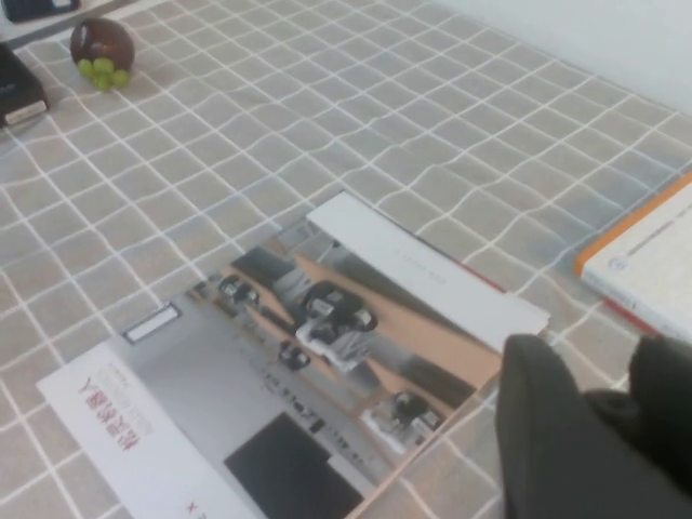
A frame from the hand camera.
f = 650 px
The distance between the lens and point column 53, row 178 is 24.0 inches.
In this image, the depth of point column 494, row 332 is roughly 18.2 inches.
Measured from the camera, point column 627, row 417 is 4.0 inches away.
Taking depth into account, point column 307, row 191 and point column 94, row 62 are 11.6 inches apart.
The picture puts point column 94, row 62 at a depth of 27.3 inches.
The distance from point column 494, row 332 to point column 443, row 320 is 1.4 inches.
From the lens, point column 426, row 408 is about 16.6 inches away.
